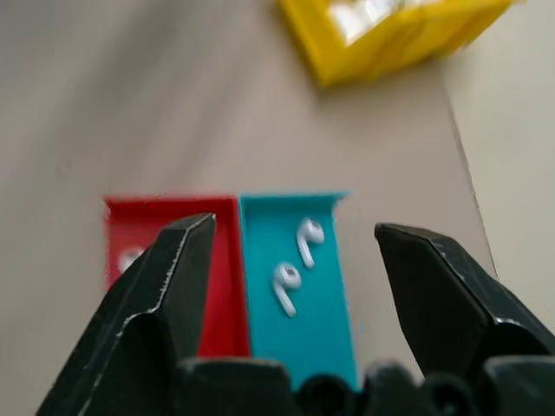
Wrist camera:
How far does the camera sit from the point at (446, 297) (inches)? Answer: 2.7
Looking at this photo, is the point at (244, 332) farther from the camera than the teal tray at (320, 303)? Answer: No.
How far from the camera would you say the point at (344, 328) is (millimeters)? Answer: 209
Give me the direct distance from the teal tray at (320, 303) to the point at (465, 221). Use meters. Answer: 0.148
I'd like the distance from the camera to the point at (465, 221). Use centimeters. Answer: 27.3
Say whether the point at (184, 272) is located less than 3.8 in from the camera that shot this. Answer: Yes.
